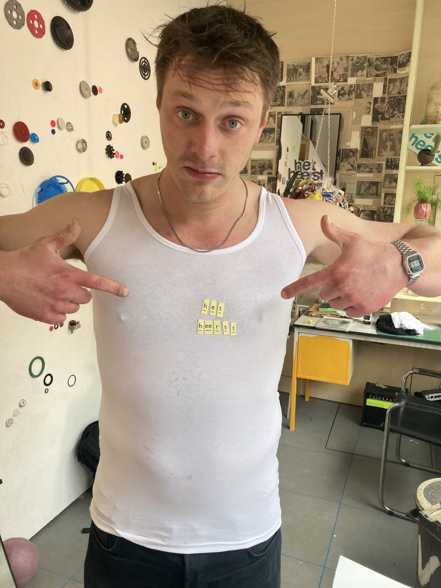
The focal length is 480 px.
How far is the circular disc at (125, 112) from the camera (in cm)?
261.5
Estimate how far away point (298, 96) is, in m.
3.583
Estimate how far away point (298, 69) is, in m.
3.551
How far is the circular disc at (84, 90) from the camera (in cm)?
226.8
